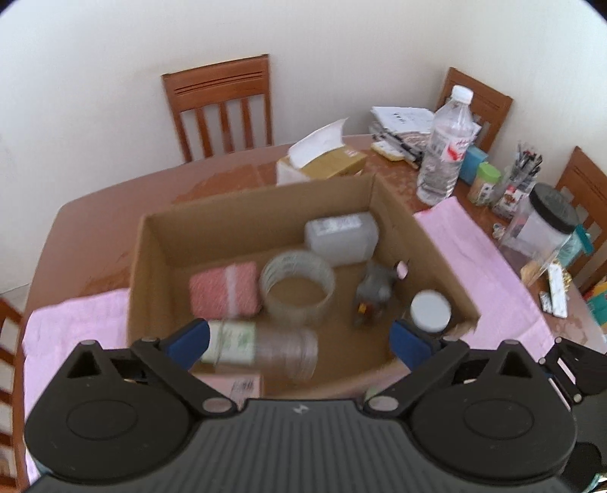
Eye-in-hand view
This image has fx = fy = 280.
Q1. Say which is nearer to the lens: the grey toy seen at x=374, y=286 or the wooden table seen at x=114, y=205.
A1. The grey toy

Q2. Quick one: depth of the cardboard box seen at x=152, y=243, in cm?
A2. Approximately 29.7 cm

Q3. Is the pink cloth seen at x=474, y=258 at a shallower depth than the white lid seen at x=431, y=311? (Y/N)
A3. N

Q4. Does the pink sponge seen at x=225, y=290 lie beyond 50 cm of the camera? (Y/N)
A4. N

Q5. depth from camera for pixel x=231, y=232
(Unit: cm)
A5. Approximately 34.1 cm

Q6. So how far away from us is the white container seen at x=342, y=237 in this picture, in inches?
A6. Approximately 13.1 in

